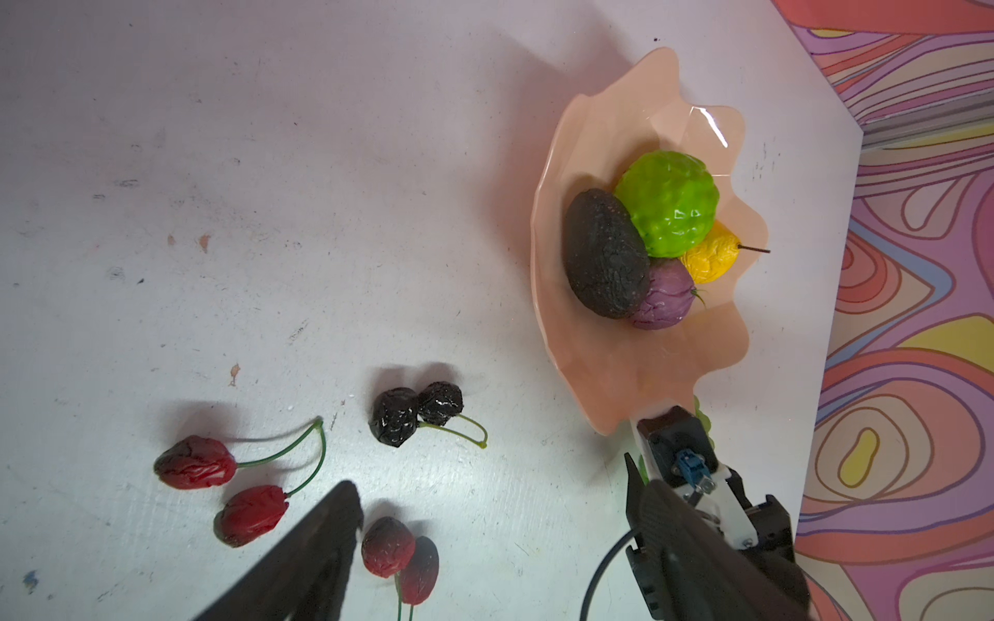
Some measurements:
If a printed copy of the photo were rotated by 180 degrees twice, where would the bumpy green ball be, left or right? -> right
To push the bumpy green ball off the farther of the photo's left and right edges, which side of it do I poke, left or right? -> right
If the camera were rotated 180 degrees about its viewing axis, would the dark avocado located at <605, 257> appear to the right of the gripper? -> no
Which way must the camera pan, left or right, for the yellow lemon-like fruit located at <709, 260> to arrive at the middle of the frame? -> right
